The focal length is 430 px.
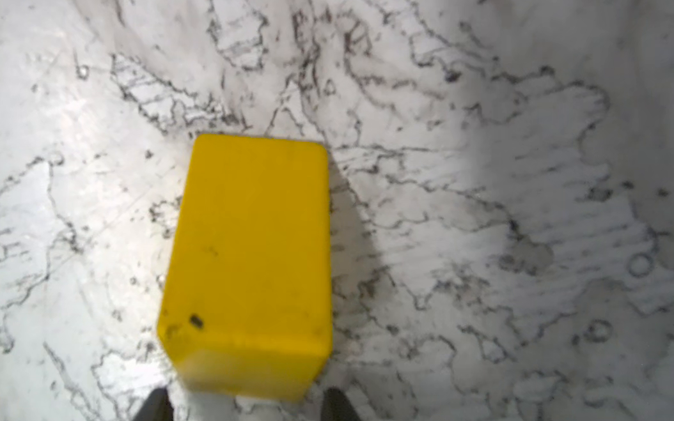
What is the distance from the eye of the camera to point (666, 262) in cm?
11.0

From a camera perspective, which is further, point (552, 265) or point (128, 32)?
point (552, 265)

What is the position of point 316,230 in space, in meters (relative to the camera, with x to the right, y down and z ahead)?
(-0.005, 0.003, 0.080)

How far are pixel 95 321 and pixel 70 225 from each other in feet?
0.076

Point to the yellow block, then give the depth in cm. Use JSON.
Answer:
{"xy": [247, 267], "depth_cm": 7.5}

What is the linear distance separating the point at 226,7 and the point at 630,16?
0.081 m

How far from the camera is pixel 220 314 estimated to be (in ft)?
0.231

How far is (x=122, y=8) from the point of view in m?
0.082

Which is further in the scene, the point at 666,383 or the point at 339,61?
the point at 666,383

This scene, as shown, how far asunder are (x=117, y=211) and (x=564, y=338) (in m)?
0.105

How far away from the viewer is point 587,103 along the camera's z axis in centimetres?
10.0

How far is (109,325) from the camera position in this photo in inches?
3.84

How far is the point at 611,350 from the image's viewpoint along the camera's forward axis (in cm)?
11.4

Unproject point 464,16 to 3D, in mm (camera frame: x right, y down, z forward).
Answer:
(25, -38, 92)

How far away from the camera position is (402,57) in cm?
9.2

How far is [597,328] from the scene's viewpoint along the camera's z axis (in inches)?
4.42

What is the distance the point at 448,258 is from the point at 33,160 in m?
0.097
